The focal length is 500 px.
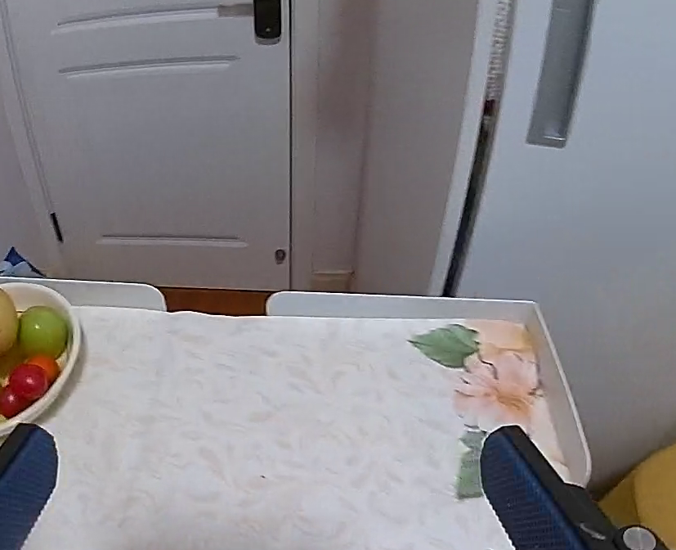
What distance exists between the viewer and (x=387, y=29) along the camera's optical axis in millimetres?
853

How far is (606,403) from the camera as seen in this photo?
30.23 inches

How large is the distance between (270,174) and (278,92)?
24.0 cm

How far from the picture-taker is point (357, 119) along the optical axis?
1252 mm

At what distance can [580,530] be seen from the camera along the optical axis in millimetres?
74

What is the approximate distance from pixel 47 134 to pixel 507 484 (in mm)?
1470

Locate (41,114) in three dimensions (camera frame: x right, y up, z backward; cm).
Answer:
(-81.0, 46.0, -117.0)

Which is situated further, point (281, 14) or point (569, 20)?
point (281, 14)

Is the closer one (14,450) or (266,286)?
(14,450)

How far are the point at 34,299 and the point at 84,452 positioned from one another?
0.190 metres

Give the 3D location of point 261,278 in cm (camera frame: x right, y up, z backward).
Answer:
(-24.1, -1.2, -158.5)

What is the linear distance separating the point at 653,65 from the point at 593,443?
28.20 inches

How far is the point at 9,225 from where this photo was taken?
1222 mm

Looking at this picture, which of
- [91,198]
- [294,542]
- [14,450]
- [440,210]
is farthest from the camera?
[91,198]

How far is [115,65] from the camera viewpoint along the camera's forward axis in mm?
1117

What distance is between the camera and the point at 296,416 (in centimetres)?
40.9

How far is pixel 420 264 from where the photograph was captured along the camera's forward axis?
63.0 cm

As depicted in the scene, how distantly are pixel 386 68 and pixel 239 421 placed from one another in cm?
73.7

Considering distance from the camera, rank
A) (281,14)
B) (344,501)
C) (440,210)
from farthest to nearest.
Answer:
(281,14)
(440,210)
(344,501)

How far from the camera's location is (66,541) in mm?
292

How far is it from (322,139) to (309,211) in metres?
0.230

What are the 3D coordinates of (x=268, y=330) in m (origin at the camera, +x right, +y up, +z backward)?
(-0.067, -0.053, -0.480)

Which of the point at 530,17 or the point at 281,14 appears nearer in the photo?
the point at 530,17
